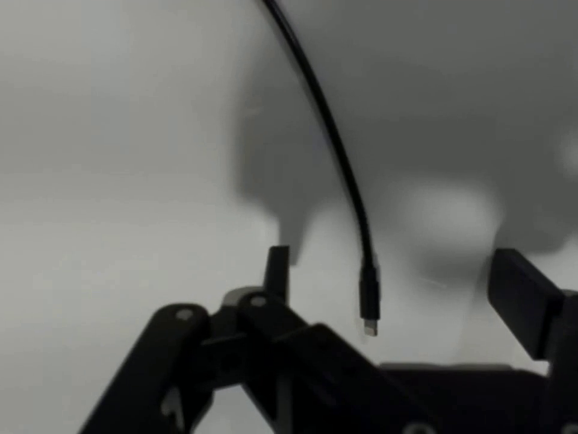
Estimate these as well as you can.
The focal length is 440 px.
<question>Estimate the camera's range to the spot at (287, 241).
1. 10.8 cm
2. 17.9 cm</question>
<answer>2. 17.9 cm</answer>
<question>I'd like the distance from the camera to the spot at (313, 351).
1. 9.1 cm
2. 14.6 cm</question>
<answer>1. 9.1 cm</answer>
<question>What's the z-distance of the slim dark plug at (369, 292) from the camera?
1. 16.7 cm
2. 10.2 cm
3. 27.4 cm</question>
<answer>1. 16.7 cm</answer>
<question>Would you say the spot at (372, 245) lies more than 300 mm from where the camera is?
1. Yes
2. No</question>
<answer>2. No</answer>
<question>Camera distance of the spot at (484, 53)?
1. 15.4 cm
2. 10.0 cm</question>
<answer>1. 15.4 cm</answer>
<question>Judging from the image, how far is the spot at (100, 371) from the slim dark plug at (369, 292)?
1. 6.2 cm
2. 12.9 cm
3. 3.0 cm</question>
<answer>2. 12.9 cm</answer>
